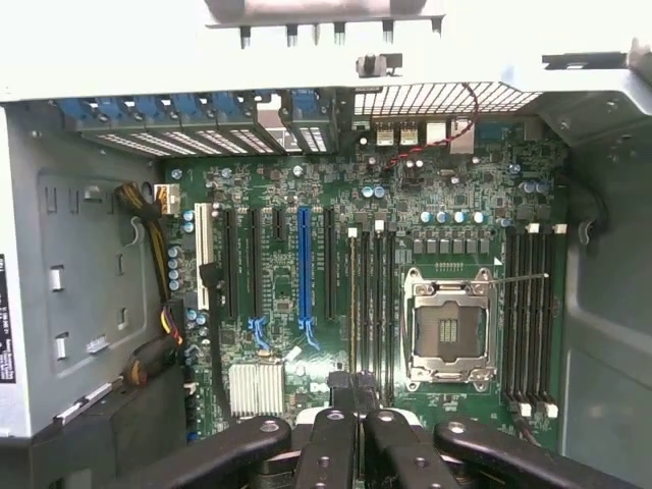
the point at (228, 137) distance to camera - 25.0cm
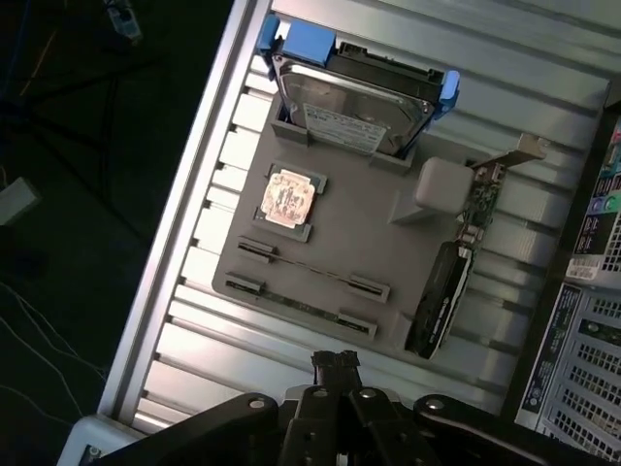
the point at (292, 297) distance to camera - 36.5cm
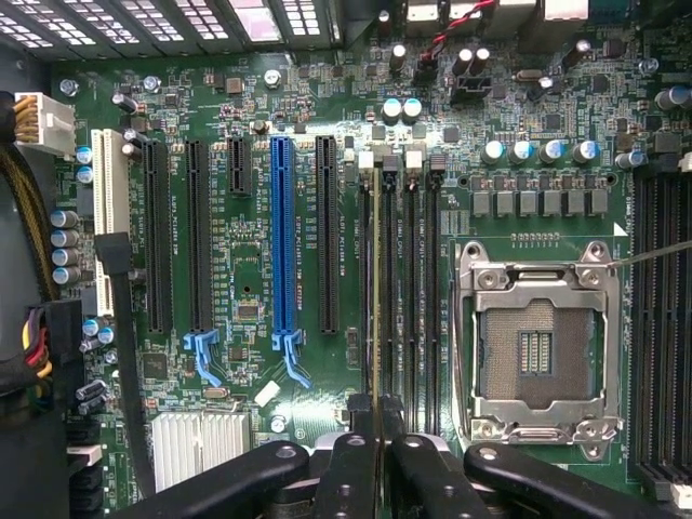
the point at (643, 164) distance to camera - 18.6cm
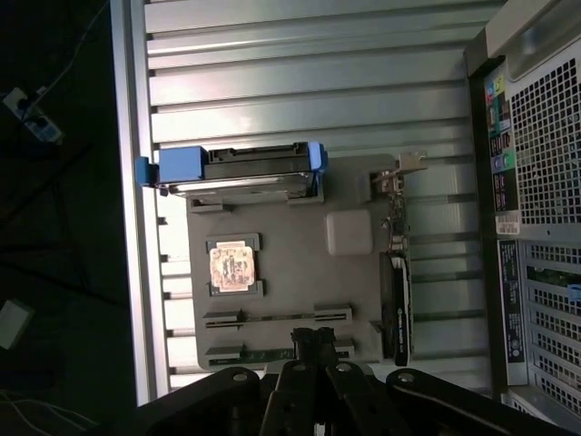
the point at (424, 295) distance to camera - 36.6cm
